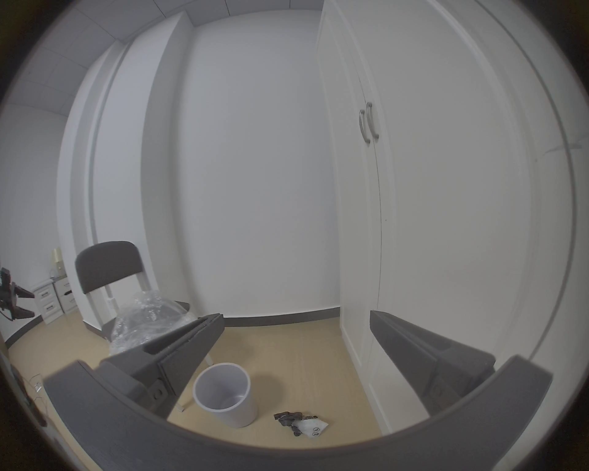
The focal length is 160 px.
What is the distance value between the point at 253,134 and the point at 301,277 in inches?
38.52

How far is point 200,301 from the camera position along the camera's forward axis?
1.041 m

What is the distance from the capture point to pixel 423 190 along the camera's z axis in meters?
0.235

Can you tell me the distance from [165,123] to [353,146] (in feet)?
4.086

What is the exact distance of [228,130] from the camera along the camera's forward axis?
860mm

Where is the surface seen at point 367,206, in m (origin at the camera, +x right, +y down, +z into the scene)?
(0.225, -0.094, 0.463)

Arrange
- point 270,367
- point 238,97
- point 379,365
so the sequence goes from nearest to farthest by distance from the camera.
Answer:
point 379,365
point 270,367
point 238,97

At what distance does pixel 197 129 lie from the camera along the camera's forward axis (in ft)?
2.761

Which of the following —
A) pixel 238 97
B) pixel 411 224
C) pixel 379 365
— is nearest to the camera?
pixel 411 224

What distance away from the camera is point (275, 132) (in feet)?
2.884

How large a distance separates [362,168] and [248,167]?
71.3cm

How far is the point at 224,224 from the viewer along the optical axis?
0.963 metres

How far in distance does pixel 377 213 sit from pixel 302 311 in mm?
934

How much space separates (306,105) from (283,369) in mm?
1590

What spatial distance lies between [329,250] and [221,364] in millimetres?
866

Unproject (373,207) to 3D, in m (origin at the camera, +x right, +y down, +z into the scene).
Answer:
(0.228, -0.083, 0.426)

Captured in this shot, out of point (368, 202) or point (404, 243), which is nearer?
point (404, 243)

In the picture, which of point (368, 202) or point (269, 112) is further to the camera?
point (269, 112)

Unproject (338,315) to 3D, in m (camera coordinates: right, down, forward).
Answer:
(0.332, 0.605, 1.108)

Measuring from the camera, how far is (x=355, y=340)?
631 millimetres

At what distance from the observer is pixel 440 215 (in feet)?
0.672

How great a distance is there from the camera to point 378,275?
0.431 metres
